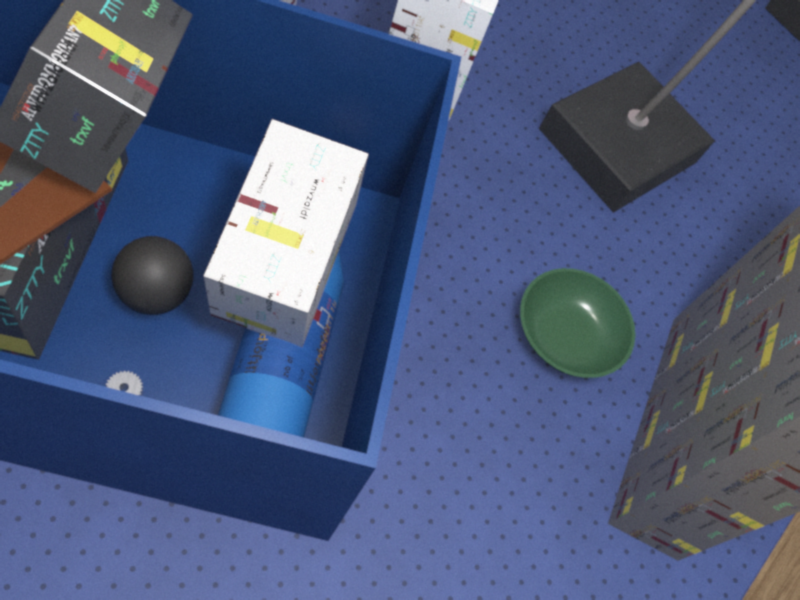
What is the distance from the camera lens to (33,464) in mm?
553

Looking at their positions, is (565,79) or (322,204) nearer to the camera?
(322,204)

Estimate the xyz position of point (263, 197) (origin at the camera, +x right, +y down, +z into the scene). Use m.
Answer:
(-0.084, -0.063, 0.527)

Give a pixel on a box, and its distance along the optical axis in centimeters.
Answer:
(284, 233), 52.1 centimeters

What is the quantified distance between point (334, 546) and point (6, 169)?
331mm

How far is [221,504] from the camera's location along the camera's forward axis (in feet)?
1.81

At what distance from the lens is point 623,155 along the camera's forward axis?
0.76 m

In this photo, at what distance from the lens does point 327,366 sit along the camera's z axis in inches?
25.16

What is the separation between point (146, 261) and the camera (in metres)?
0.58

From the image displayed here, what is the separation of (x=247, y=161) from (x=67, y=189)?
18.8 centimetres

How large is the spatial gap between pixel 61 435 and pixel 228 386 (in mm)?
117

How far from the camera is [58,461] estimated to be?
0.54 metres

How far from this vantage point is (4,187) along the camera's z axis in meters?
0.55

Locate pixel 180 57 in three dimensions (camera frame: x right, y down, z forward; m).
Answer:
(-0.162, -0.179, 0.629)

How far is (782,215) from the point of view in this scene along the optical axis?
819 mm

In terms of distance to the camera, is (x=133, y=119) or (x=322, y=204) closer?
(x=133, y=119)

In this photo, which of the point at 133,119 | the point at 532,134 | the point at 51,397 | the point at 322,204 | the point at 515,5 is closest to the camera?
the point at 51,397

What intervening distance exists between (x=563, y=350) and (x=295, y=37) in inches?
12.53
